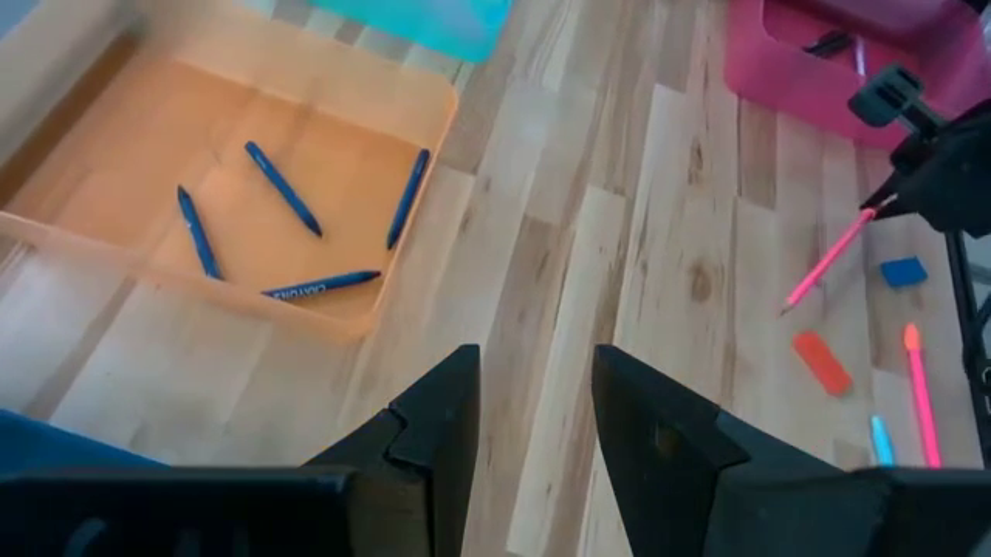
Prompt: Estimate how far the orange bin located at (228,79) sits to the left or right of the gripper tips.
Response: left 220 millimetres

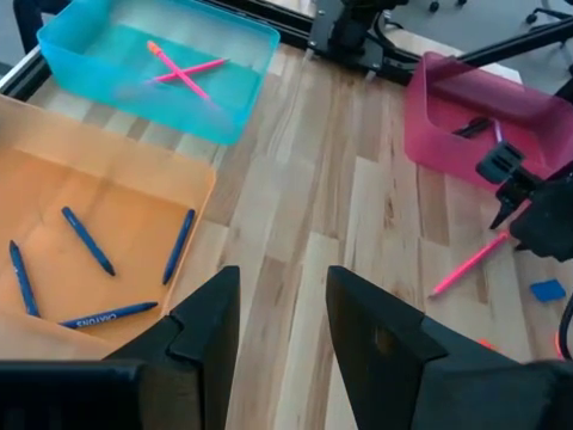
Prompt: Estimate how far the orange bin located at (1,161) sits to the left or right of the gripper tips.
Response: left 277 millimetres

